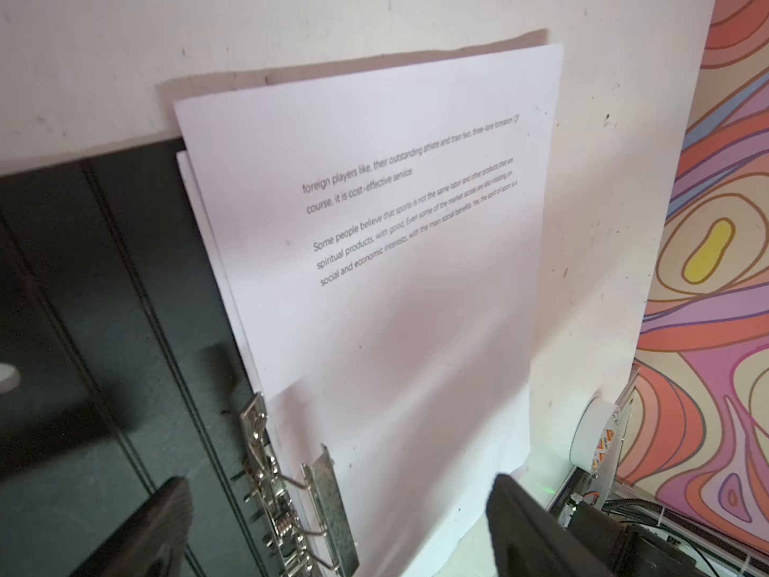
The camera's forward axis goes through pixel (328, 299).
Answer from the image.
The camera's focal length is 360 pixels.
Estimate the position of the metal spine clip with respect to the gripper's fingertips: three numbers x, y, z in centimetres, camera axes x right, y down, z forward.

(-1.8, 4.6, 6.2)

